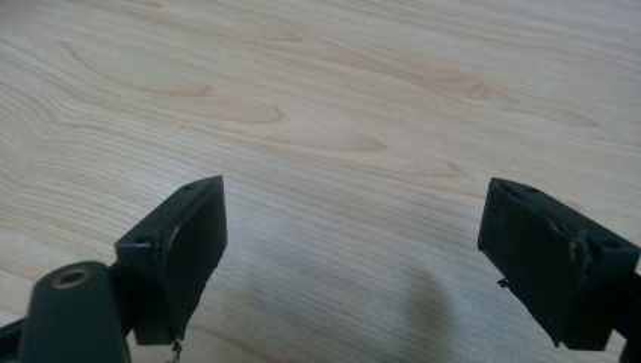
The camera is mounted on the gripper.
what depth is point 35,210 at
Use centimeters. -> roughly 12.4cm
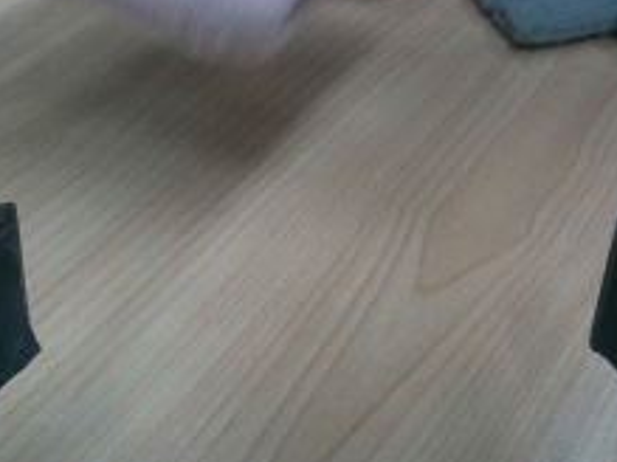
what depth is point 362,125 at
Use centimeters. -> roughly 19.5cm
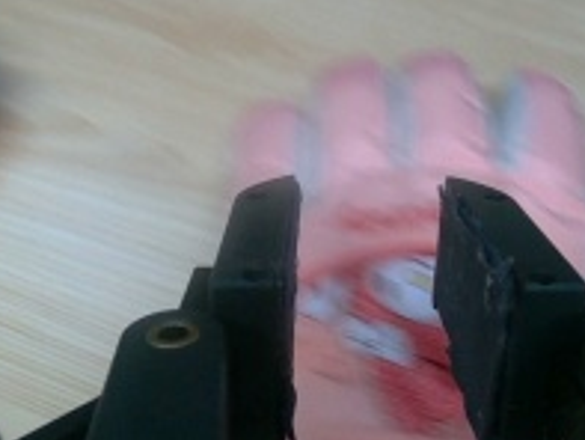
what depth is point 93,126 at
Use centimeters. -> roughly 23.3cm
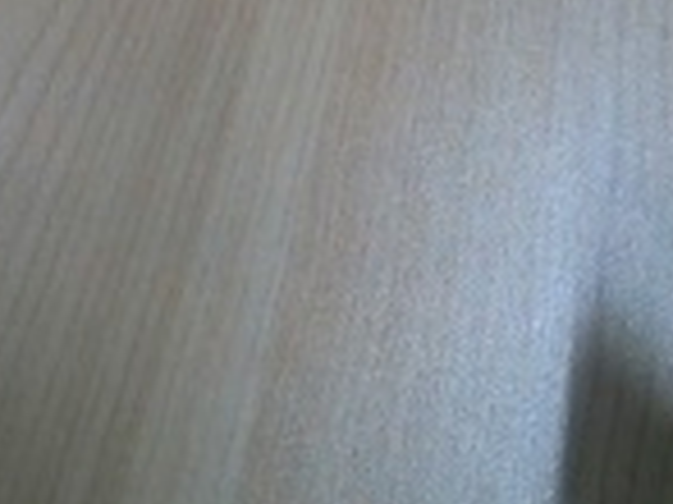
what depth is point 661,437 at
Use centimeters. -> roughly 11.2cm
